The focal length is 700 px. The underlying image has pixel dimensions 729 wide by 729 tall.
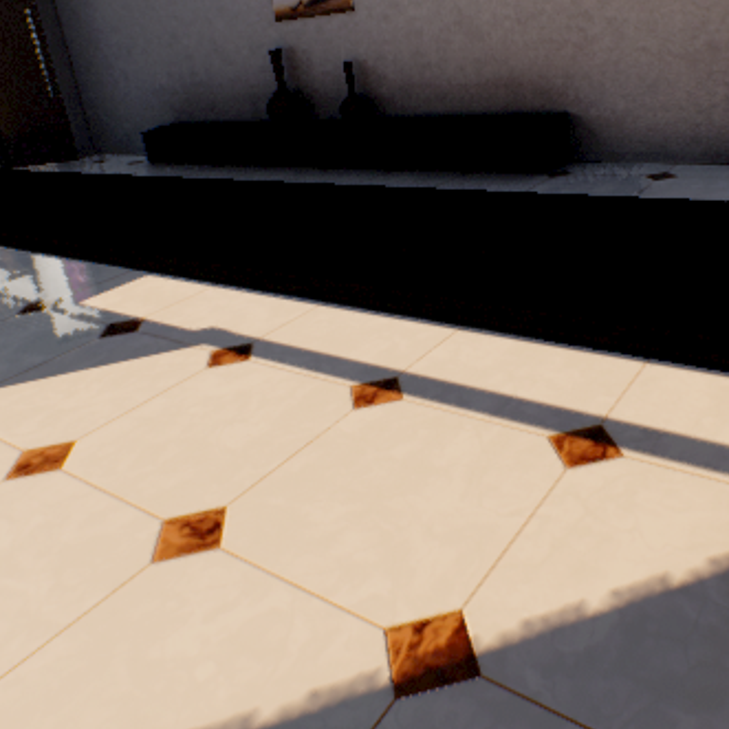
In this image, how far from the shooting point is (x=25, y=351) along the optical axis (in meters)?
3.31

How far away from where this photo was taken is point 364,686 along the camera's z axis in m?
1.45

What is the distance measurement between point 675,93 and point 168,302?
138 inches

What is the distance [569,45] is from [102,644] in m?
4.64

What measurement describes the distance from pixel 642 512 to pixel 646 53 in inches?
152

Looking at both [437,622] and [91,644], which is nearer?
[437,622]

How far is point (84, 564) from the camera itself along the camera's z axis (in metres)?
1.93

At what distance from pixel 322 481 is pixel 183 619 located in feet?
1.64

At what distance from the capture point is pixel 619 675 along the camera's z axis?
1.35 meters

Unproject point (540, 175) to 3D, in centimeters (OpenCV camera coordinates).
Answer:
(129, -138, 484)

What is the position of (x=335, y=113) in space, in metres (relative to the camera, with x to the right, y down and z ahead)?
(-0.25, -2.38, 6.41)

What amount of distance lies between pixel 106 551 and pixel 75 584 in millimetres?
108

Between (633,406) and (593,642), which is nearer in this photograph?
(593,642)

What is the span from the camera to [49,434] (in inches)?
101

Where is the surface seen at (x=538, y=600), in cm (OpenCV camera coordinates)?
(37, 48, 153)

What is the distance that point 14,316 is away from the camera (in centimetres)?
377

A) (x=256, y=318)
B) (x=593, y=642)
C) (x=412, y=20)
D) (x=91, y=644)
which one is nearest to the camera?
(x=593, y=642)

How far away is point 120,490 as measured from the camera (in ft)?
7.20

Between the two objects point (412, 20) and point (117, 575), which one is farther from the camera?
point (412, 20)

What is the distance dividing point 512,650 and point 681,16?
4284 millimetres

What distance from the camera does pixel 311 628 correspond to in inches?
62.9

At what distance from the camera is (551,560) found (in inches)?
63.8

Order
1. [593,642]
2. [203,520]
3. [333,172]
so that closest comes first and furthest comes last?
[593,642] < [203,520] < [333,172]
